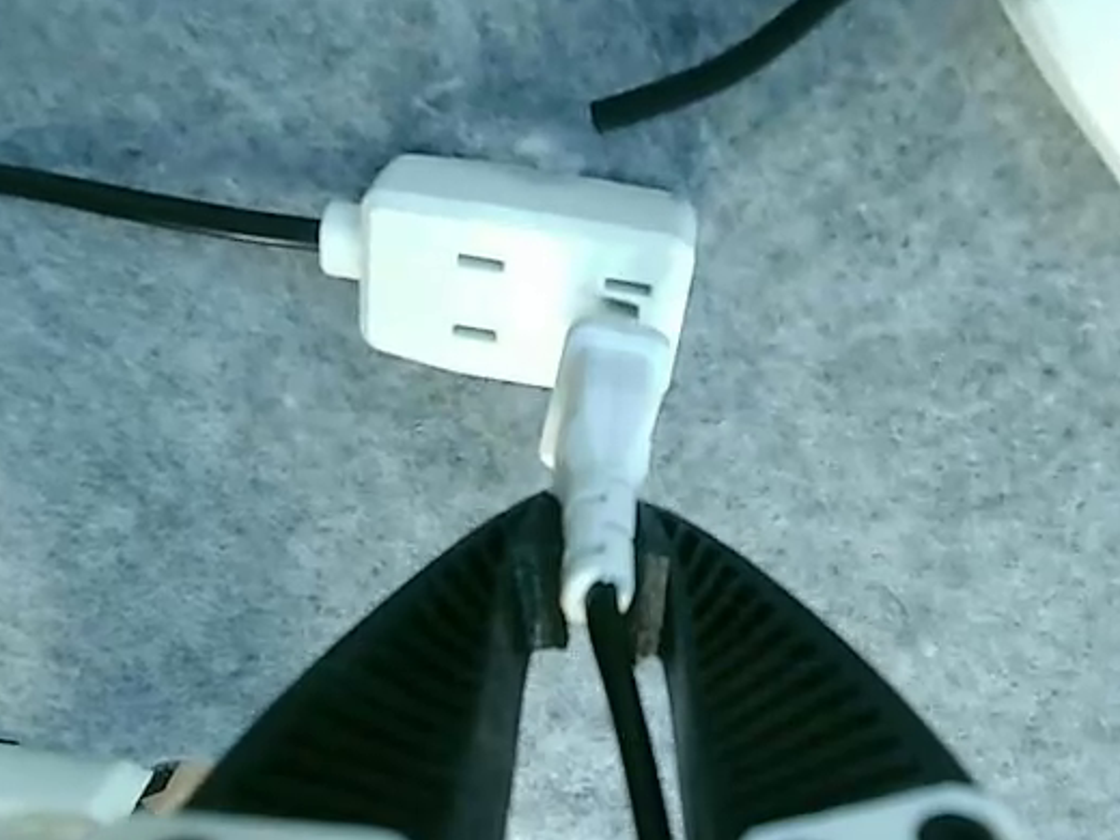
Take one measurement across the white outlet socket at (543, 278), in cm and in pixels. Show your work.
True size ≈ 5.7 cm
Edges: (322, 245), (688, 301)
Apparent size = √((688 - 322)² + (301 - 245)²) = 370 px
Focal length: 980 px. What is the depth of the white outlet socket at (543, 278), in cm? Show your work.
Distance = focal length × true size / apparent size = 980 × 5.7 / 370 = 15.1 cm
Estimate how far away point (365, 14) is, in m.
0.144
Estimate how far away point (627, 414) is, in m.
0.129
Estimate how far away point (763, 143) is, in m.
0.151
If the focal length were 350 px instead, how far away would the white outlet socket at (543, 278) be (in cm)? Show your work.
Distance = focal length × true size / apparent size = 350 × 5.7 / 370 = 5.4 cm
